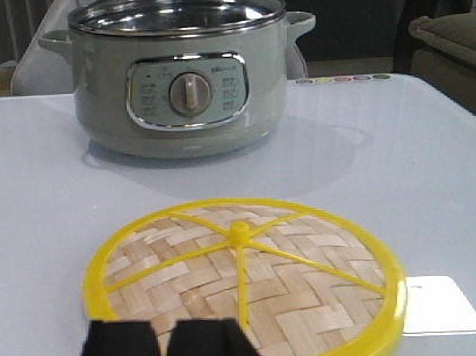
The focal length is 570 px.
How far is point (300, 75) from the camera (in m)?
0.910
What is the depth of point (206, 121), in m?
0.566
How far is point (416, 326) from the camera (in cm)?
37.3
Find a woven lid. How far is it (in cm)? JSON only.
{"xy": [315, 290], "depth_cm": 36.2}
